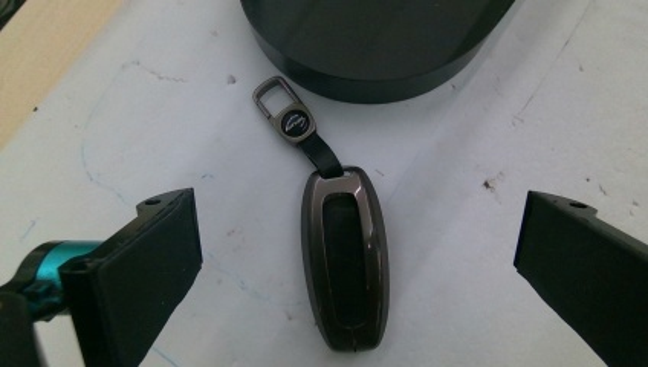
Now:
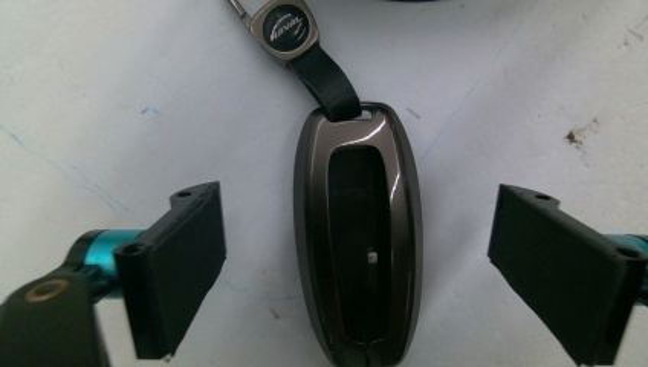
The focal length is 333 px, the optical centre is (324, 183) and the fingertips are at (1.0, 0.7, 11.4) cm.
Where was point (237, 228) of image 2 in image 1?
[262, 254]
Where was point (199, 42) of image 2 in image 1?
[240, 132]
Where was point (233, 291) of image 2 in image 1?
[259, 299]
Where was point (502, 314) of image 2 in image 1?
[453, 312]
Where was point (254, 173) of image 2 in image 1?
[274, 215]
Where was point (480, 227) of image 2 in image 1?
[431, 247]
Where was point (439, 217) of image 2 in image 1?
[401, 242]
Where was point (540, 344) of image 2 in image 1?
[484, 336]
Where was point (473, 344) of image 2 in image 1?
[434, 337]
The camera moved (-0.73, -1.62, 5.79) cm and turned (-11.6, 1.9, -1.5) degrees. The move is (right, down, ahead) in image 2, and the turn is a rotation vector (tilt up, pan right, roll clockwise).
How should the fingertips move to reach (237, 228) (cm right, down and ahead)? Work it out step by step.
Match in image 1: (262, 254)
Lens distortion: small
With the camera's turn undone = (262, 254) rotated by (11.6, -1.9, 1.5) degrees = (251, 184)
Shift in y = 184 - 228 = -44 px
Pixels from centre = 184 - 183 = 1 px
Depth = (focal length * move down - pixels from centre * move ahead) / shift = (333 * (-1.62) - 1 * 5.79) / (-44) = (-539.46 - 5.79) / (-44) = -545.25 / (-44) = 12.4 cm
Right of the camera = (x - centre x) * depth / focal length = (237 - 324) * 12.4 / 333 = -3.2 cm
Down from the camera = (y - centre y) * depth / focal length = (228 - 183) * 12.4 / 333 = 1.7 cm
From the fingertips = (right, down, depth) - fingertips = (-3.2, 1.7, 12.4) - (1.0, 0.7, 11.4) = (-4.2, 1.0, 1.0) cm
Between the fingers? maybe
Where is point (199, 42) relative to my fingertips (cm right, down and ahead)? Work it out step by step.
Match in image 1: (240, 132)
Lens distortion: small
With the camera's turn undone = (240, 132) rotated by (11.6, -1.9, 1.5) degrees = (226, 56)
Shift in x = 226 - 199 = 27 px
Pixels from centre = 226 - 324 = -98 px
Depth = (focal length * move right - pixels from centre * move ahead) / shift = (333 * (-0.73) - (-98) * 5.79) / 27 = (-243.09 - (-567.42)) / 27 = 324.33 / 27 = 12.0 cm
Right of the camera = (x - centre x) * depth / focal length = (199 - 324) * 12.0 / 333 = -4.5 cm
Down from the camera = (y - centre y) * depth / focal length = (42 - 183) * 12.0 / 333 = -5.1 cm
From the fingertips = (right, down, depth) - fingertips = (-4.5, -5.1, 12.0) - (1.0, 0.7, 11.4) = (-5.5, -5.8, 0.6) cm
Between the fingers? no
